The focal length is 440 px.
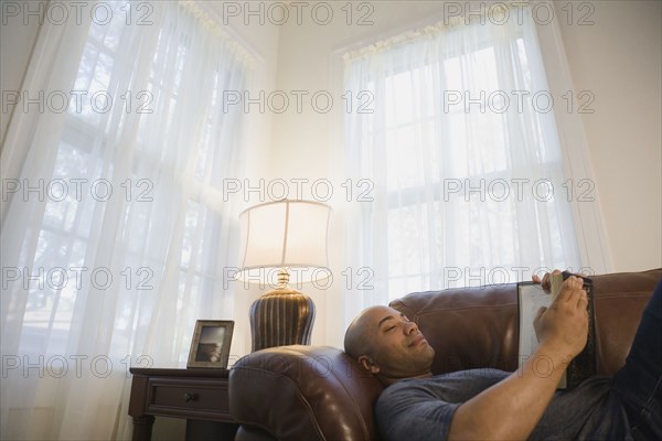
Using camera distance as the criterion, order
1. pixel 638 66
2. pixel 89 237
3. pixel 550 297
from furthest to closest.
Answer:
1. pixel 638 66
2. pixel 89 237
3. pixel 550 297

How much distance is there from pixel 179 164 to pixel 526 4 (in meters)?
1.98

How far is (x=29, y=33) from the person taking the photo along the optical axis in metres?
1.65

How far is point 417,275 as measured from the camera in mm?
2135

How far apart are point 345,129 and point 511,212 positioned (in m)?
1.10

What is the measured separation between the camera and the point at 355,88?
8.84ft

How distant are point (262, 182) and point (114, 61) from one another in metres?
1.12

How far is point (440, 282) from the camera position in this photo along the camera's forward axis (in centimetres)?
204

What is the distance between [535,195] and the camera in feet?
6.47

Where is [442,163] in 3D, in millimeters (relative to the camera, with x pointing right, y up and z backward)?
(573, 291, -2232)

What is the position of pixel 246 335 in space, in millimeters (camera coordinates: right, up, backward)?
(-468, -640, -2420)

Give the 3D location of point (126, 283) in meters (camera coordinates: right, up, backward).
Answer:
(-0.84, -0.26, -1.80)

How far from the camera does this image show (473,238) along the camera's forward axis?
2.04 metres

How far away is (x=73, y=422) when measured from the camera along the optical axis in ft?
4.97

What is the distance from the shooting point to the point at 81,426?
153 cm

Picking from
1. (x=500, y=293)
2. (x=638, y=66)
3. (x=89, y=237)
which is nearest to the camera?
(x=500, y=293)

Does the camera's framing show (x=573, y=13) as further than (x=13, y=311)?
Yes

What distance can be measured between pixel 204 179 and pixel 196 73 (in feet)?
1.89

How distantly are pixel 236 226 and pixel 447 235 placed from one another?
1.13 m

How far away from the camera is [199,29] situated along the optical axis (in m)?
2.44

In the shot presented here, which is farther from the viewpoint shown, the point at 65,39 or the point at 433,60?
the point at 433,60

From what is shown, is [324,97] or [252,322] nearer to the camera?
[252,322]

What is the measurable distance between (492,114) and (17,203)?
2.08 m
